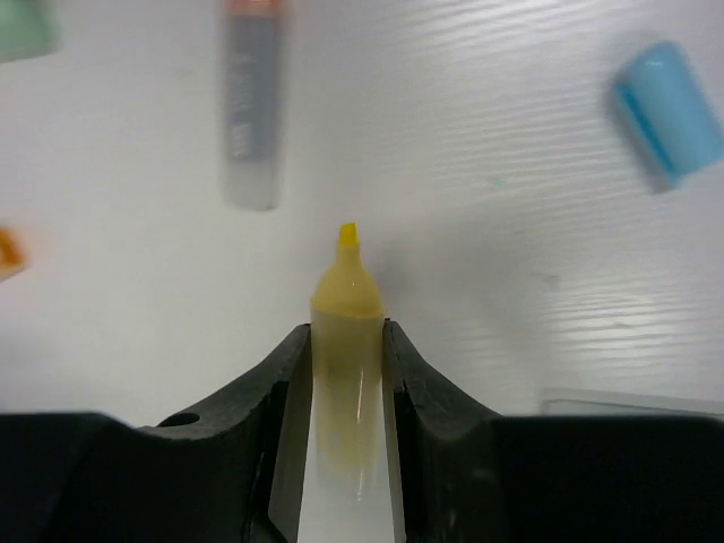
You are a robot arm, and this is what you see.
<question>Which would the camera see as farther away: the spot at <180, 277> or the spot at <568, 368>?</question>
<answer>The spot at <180, 277> is further away.</answer>
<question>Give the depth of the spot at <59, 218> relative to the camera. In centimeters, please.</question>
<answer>The depth is 23.3 centimeters.</answer>
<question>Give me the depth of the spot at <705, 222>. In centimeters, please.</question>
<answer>Roughly 16.2 centimeters from the viewpoint.</answer>
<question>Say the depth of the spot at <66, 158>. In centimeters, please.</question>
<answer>Estimated at 22.1 centimeters.</answer>
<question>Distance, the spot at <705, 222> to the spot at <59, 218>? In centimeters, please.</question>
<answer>They're about 29.5 centimeters apart.</answer>
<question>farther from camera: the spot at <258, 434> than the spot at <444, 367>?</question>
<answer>nope</answer>
